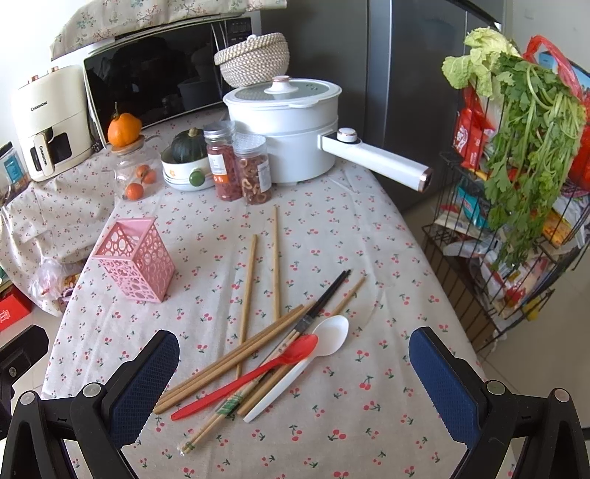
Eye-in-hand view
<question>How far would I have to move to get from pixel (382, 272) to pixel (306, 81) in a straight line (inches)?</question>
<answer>approximately 17.6 in</answer>
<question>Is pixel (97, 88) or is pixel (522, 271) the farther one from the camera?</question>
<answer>pixel (97, 88)</answer>
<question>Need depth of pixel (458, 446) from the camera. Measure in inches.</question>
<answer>approximately 7.4 in</answer>
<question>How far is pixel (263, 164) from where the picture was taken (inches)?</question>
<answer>approximately 18.1 in</answer>
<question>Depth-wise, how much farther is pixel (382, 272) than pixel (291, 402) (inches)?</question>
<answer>approximately 4.9 in</answer>
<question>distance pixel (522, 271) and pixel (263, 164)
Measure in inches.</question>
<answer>approximately 19.3 in</answer>
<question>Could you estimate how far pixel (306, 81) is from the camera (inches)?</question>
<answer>approximately 21.0 in</answer>
